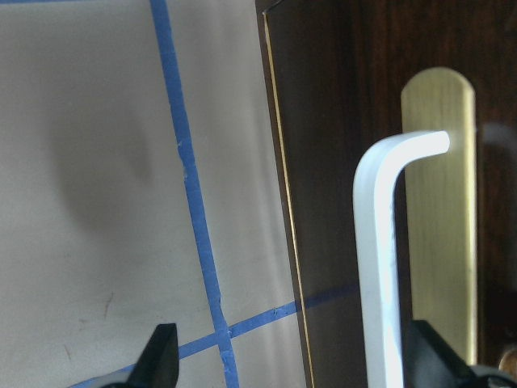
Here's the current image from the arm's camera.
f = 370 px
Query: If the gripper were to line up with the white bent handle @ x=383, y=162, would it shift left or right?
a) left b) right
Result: b
